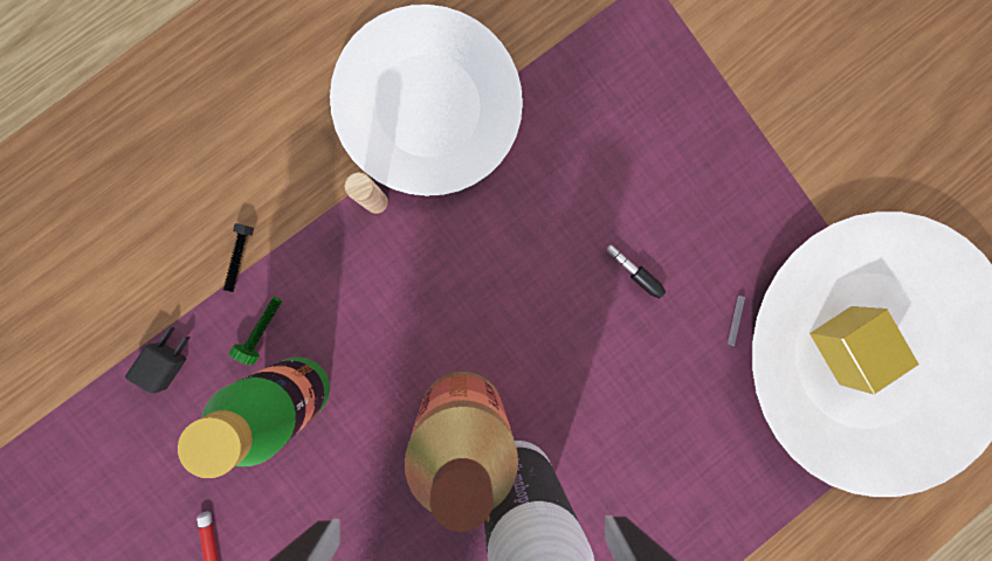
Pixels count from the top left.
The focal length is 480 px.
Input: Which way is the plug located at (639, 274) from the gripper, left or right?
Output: Right.
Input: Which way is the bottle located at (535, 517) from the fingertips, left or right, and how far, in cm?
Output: Right: 3.1 centimetres.
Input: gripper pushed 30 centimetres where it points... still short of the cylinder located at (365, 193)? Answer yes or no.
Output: No.
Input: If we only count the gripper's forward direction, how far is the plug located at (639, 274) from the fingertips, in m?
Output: 0.246 metres.
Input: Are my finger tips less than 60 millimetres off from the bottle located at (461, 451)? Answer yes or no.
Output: No.
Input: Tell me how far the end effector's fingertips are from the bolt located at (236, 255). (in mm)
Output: 306 millimetres.
